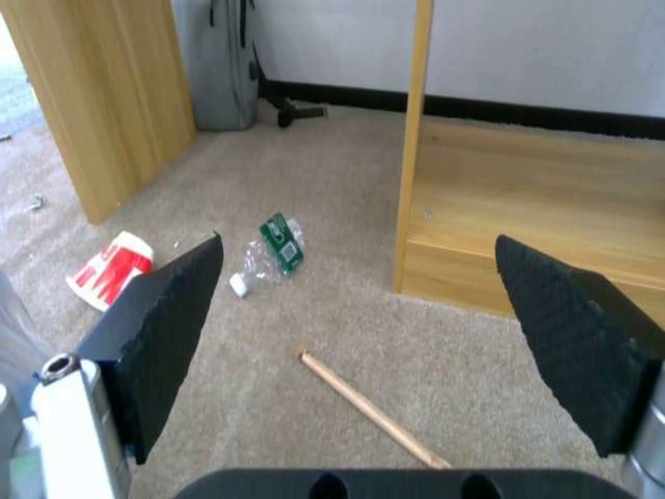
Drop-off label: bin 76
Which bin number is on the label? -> Bin 76
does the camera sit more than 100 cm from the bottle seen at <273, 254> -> no
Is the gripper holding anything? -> No, its fingers are open and empty.
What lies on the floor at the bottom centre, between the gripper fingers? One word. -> Stick
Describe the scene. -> A gripper with two black fingers is open above a beige carpet. A crushed plastic container with a green label, a crumpled red and white item and a thin wooden rod lie on the floor. Light wood furniture stands behind them, with a grey bag near the wall.
